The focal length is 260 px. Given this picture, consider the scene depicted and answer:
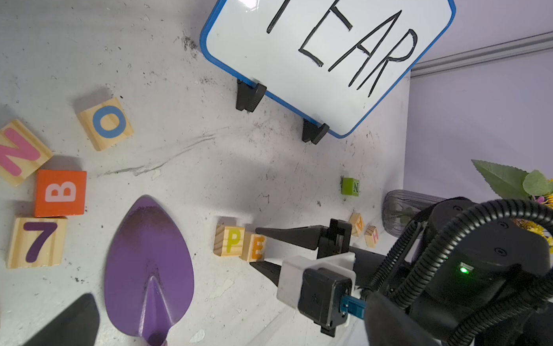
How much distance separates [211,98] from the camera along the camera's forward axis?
27.6cm

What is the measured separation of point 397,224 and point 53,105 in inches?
26.40

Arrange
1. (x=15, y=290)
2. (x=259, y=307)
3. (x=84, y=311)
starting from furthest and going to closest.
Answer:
(x=259, y=307), (x=15, y=290), (x=84, y=311)

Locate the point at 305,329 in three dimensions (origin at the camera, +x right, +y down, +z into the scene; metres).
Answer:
(0.039, 0.220, 0.424)

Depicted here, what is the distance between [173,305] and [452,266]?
21.9 cm

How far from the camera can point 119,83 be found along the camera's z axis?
0.662 feet

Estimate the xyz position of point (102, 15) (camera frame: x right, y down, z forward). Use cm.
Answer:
(-14.1, -11.9, 18.9)

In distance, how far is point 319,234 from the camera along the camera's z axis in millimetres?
300

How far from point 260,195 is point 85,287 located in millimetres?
205

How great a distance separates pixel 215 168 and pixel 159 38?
5.22 inches

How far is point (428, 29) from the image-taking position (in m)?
0.378

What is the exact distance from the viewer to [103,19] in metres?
0.190

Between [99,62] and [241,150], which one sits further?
[241,150]

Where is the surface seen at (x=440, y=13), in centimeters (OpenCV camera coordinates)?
(20.6, -19.3, 36.8)

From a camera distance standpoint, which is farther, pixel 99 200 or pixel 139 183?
pixel 139 183

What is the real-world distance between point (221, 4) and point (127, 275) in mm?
227

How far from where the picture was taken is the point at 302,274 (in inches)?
8.34

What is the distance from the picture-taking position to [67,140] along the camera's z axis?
6.87 inches

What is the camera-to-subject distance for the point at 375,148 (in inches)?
25.01

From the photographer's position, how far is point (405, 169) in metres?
0.851

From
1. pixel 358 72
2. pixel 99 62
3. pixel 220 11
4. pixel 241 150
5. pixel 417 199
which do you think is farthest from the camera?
pixel 417 199

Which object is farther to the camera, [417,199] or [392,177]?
[392,177]

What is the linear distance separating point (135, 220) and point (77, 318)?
0.147 metres
